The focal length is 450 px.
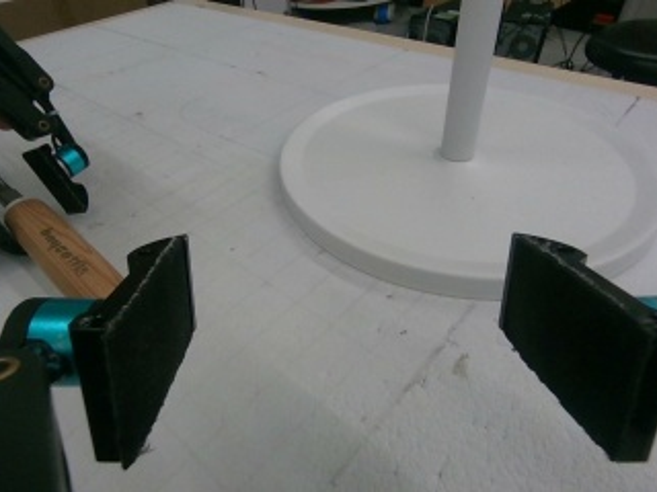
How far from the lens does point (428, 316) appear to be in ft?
0.614

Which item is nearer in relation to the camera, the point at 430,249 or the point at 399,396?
the point at 399,396

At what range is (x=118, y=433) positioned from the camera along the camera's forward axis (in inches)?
2.56

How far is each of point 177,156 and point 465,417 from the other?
23.4cm

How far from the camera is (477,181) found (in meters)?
0.243

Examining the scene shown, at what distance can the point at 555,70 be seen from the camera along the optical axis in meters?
0.386

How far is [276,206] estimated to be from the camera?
248 millimetres

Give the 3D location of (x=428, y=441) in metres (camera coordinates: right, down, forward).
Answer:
(0.032, 0.064, 0.147)

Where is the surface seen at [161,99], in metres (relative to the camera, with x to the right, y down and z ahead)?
(-0.141, -0.124, 0.366)

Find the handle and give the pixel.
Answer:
(62, 251)

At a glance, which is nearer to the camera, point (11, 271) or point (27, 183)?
point (11, 271)

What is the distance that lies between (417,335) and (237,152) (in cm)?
17.9

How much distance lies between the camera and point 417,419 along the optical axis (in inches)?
6.03

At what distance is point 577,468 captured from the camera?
14.1 centimetres

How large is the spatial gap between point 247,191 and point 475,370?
0.517 feet

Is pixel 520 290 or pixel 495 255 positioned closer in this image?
pixel 520 290

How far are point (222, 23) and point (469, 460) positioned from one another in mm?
545

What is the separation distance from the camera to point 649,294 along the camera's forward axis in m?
0.194
